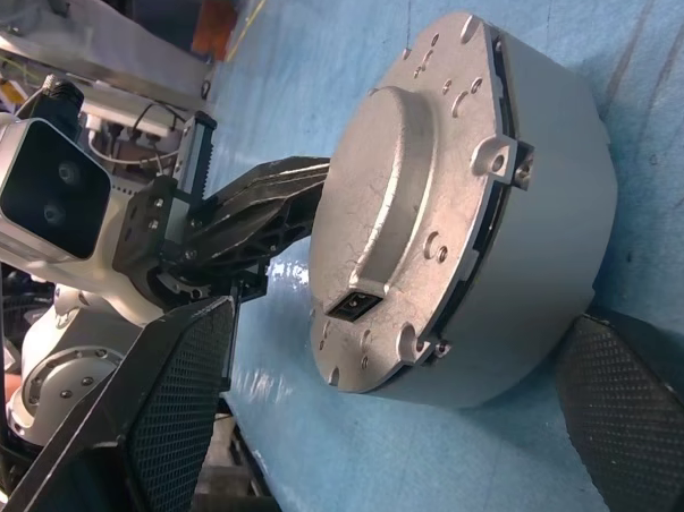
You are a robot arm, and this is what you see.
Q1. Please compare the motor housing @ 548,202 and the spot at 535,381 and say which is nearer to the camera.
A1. motor housing @ 548,202

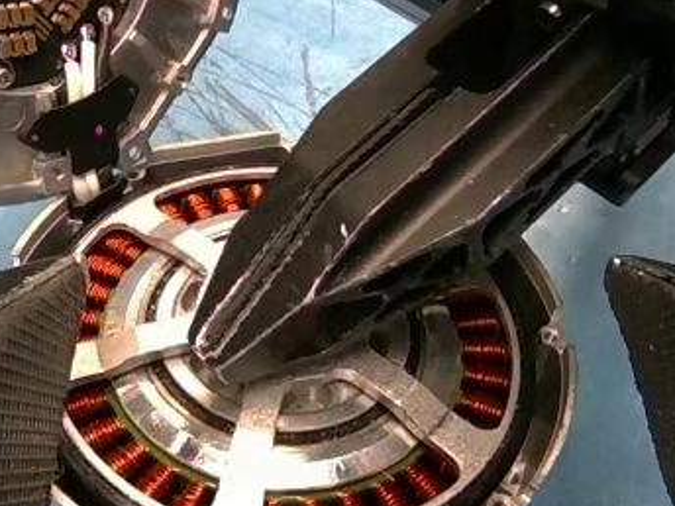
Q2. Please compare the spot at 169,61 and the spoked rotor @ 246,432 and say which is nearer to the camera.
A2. spoked rotor @ 246,432

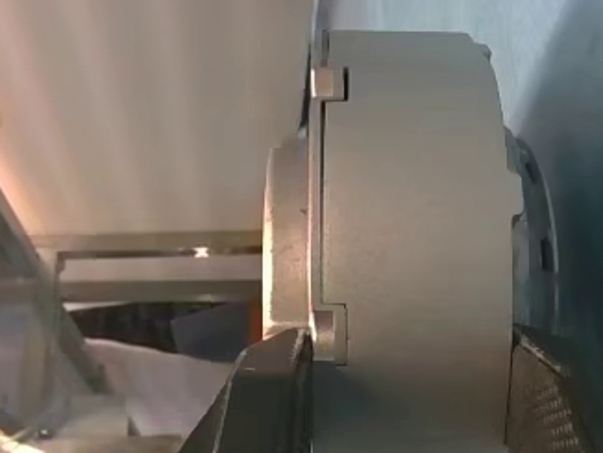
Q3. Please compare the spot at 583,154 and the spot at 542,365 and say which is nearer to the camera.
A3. spot at 542,365

